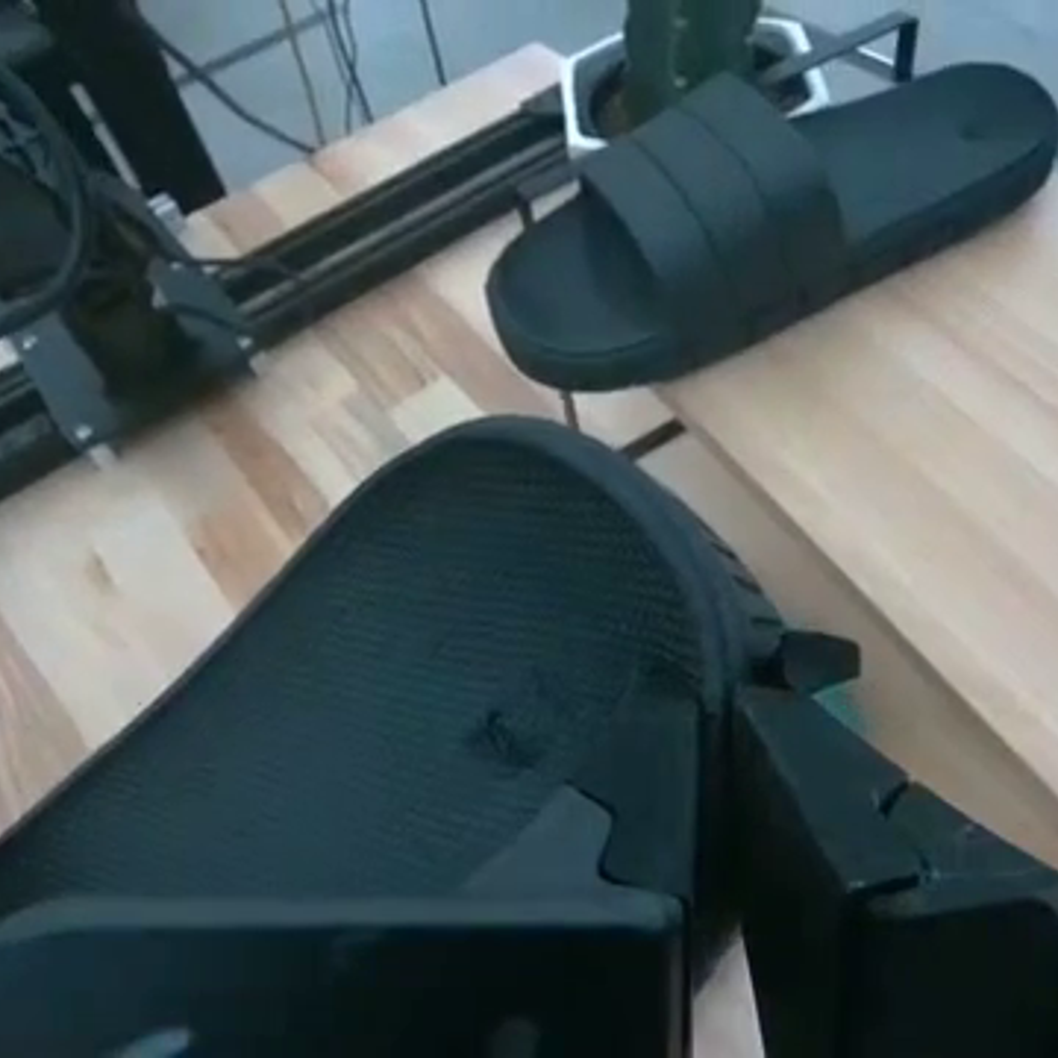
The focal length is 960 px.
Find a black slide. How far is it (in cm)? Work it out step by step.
Position in the image: (745, 210)
Edge pixels: (708, 84), (820, 307)
Span in the image = √((820 − 708)² + (307 − 84)²) = 250 px
Physical span ≈ 9.2 cm
Depth = focal length × physical span / span in the image = 960 × 9.2 / 250 = 35.3 cm
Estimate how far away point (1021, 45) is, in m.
2.294
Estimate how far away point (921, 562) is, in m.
0.298
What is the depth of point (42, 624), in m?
0.512
